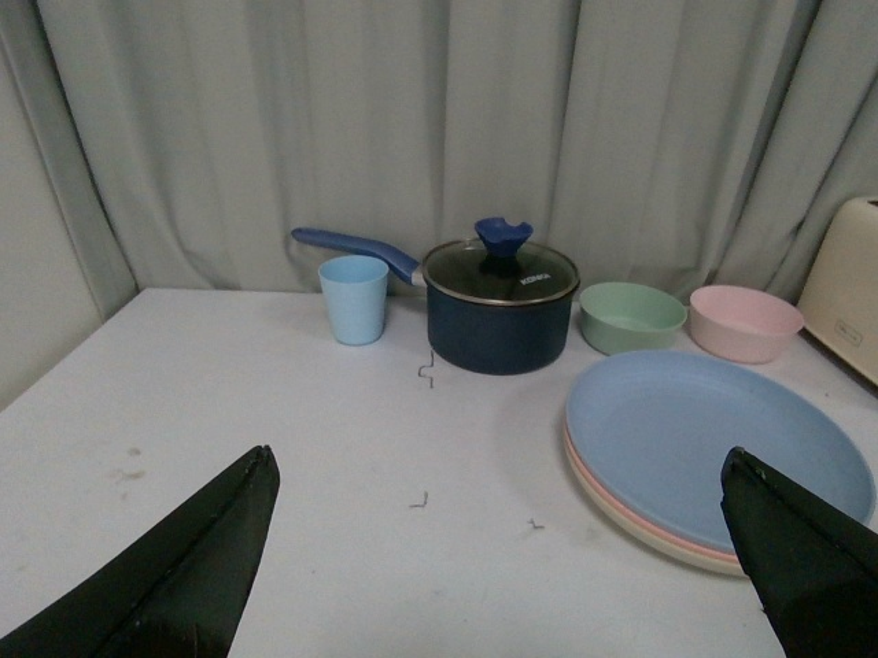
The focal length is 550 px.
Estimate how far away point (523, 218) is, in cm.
64.4
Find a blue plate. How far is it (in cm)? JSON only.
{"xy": [656, 417], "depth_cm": 49.7}
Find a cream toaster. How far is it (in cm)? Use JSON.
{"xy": [840, 295], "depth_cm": 60.3}
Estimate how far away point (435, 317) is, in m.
0.588
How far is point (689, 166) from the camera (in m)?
0.614
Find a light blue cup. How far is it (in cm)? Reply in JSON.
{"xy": [364, 274], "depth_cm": 63.8}
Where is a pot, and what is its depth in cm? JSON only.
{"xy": [501, 288], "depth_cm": 54.7}
